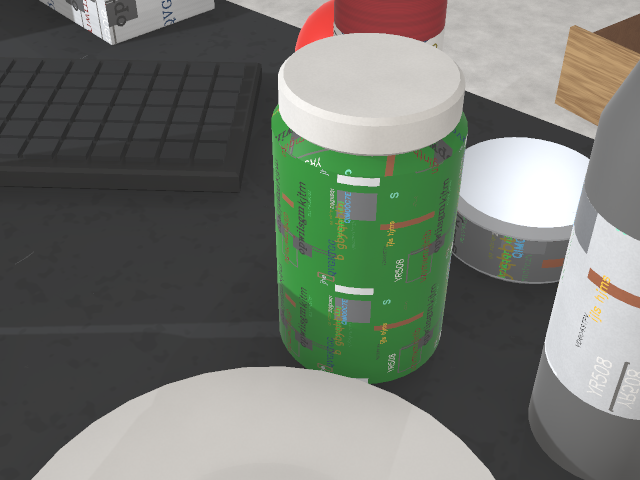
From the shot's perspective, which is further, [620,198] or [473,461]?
[473,461]

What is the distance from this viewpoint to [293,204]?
308 millimetres

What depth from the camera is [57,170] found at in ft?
1.508

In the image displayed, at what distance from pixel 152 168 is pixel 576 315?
0.840 ft

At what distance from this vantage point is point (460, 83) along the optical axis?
0.294 metres

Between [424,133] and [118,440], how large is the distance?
0.163 metres

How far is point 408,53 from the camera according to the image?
1.020ft

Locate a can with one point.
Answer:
[518, 208]

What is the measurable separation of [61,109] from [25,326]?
0.545 feet

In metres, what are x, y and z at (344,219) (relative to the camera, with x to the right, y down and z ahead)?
(0.009, -0.007, 0.298)

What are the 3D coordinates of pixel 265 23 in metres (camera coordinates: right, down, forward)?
(-0.041, -0.163, 0.632)

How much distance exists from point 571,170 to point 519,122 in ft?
0.358

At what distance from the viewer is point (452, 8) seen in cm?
211.6

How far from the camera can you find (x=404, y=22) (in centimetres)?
38.4

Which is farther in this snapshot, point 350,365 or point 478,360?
point 478,360

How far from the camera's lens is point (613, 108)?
25.4 centimetres

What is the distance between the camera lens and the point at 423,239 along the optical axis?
0.310 m

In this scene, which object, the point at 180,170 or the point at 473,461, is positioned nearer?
the point at 473,461
